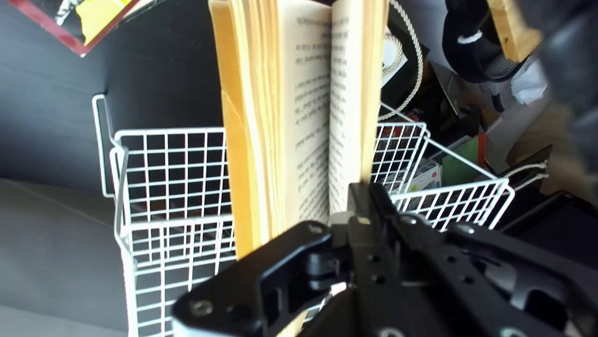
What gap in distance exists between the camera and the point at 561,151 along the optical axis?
1366 millimetres

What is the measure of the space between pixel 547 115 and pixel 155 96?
1765mm

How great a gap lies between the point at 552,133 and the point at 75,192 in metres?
1.821

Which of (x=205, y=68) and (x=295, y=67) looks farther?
(x=205, y=68)

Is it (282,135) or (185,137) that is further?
(185,137)

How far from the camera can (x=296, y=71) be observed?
0.187 m

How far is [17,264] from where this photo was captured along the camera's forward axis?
668 millimetres

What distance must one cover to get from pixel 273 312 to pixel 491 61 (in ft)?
3.455

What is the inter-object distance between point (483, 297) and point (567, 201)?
1.477m

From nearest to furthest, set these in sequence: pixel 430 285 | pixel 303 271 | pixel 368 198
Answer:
pixel 430 285
pixel 303 271
pixel 368 198

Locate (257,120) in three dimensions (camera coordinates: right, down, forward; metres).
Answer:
(-0.024, -0.026, 0.182)

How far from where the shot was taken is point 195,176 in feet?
2.386

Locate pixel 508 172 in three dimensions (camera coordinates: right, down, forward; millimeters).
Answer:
(708, 10, 1175)

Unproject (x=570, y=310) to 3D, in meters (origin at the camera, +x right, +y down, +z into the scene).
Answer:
(0.073, 0.038, 0.094)

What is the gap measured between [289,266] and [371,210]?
0.051 meters

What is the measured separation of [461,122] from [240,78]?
53.01 inches

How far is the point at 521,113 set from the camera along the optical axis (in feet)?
5.231

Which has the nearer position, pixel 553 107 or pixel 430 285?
pixel 430 285

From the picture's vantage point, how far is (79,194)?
0.656 m

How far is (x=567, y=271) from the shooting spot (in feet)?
0.322

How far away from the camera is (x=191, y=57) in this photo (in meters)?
0.606

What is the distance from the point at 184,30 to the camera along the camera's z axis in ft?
1.895

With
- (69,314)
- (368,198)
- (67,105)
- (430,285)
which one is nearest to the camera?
(430,285)
